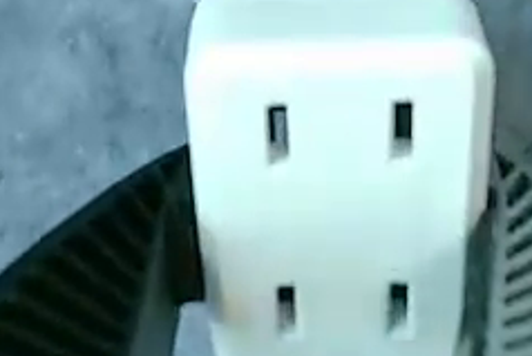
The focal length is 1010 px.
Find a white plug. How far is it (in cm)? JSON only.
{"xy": [338, 83], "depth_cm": 10.3}
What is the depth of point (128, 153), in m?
0.140
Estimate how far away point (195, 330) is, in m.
0.151
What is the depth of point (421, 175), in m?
0.108
